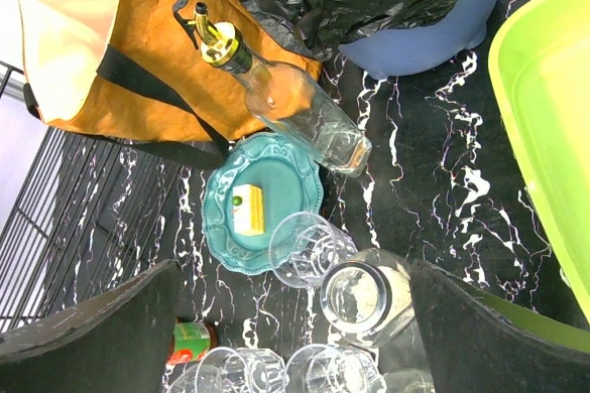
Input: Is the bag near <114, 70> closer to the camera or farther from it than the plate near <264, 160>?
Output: closer
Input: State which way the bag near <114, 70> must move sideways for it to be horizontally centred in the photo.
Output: right
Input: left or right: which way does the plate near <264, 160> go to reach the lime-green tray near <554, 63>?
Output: right
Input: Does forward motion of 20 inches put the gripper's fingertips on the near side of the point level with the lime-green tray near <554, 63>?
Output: no
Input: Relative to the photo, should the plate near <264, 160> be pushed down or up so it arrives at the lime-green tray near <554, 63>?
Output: up
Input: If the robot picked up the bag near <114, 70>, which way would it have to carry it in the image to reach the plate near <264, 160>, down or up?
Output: down
